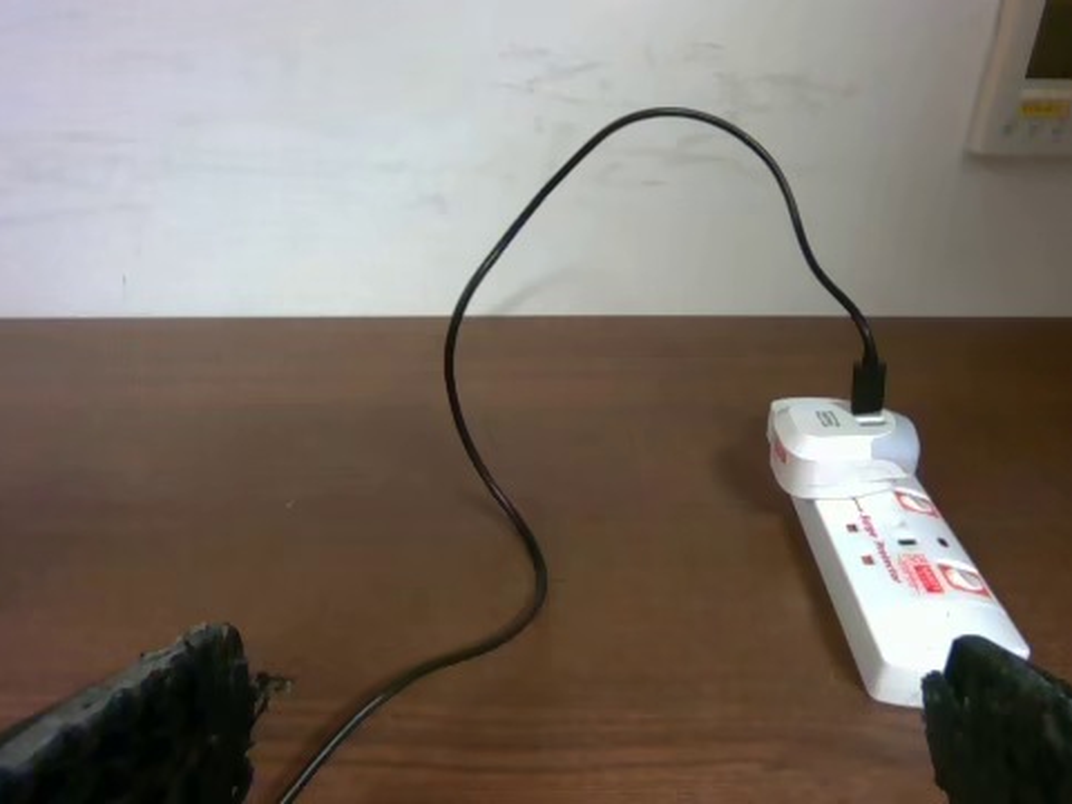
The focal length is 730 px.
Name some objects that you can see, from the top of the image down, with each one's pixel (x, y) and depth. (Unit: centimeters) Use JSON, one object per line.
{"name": "black usb cable", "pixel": [867, 394], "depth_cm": 36.8}
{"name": "white power strip", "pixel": [901, 584], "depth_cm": 30.5}

